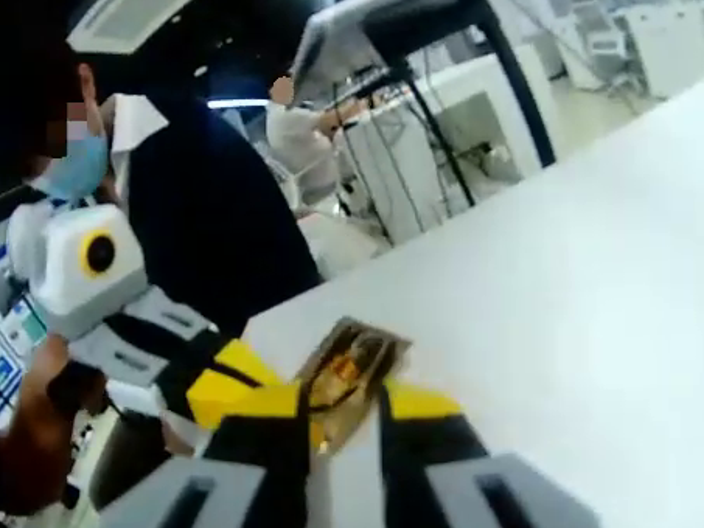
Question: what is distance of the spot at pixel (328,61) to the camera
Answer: ~27.0 cm

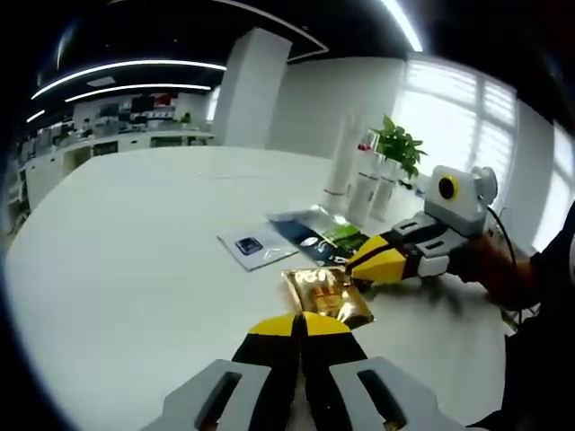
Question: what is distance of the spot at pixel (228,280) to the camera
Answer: ~14.3 cm

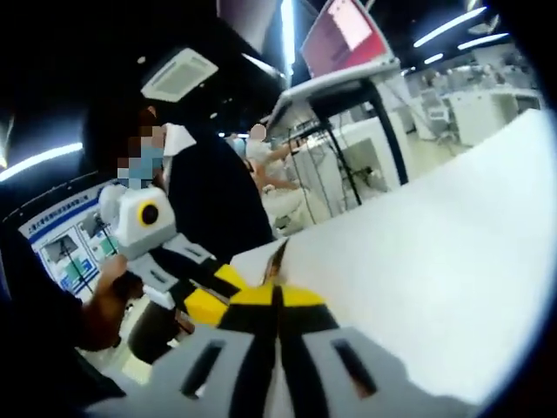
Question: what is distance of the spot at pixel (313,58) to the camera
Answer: ~44.2 cm

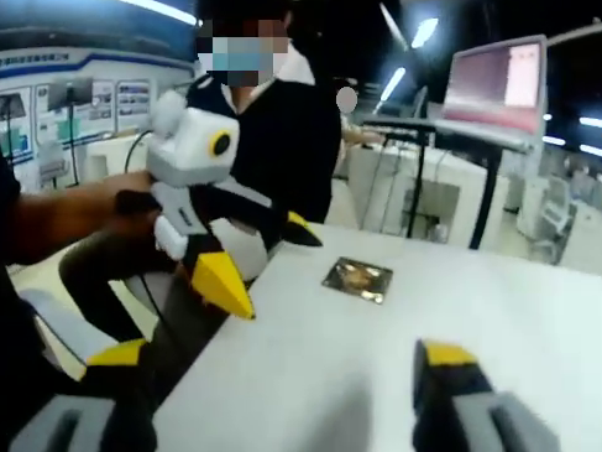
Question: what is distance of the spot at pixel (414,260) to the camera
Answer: ~30.3 cm

